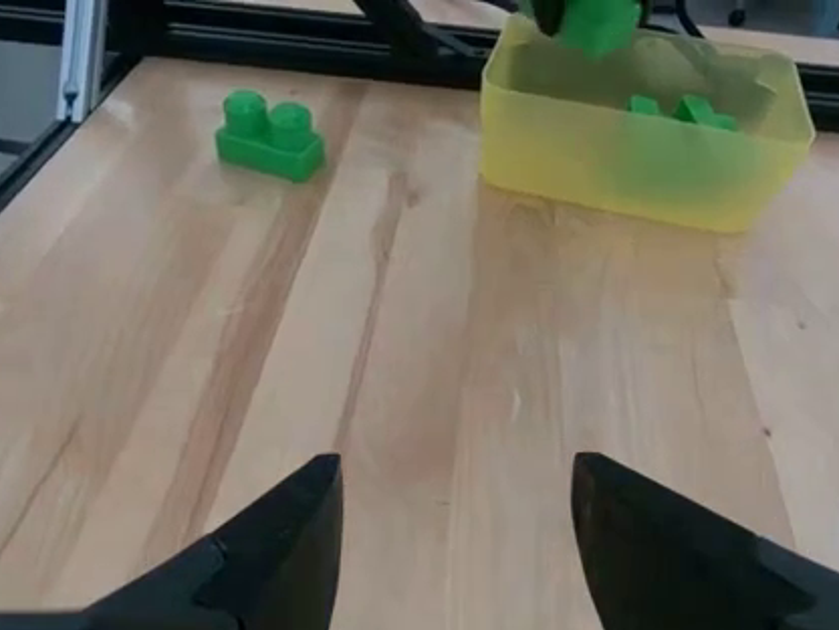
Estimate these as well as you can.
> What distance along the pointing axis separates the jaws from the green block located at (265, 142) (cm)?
33.4 centimetres
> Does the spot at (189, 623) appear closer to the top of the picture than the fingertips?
No
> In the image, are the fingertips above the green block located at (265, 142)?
No
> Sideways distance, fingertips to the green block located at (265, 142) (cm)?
Left 9.0 centimetres
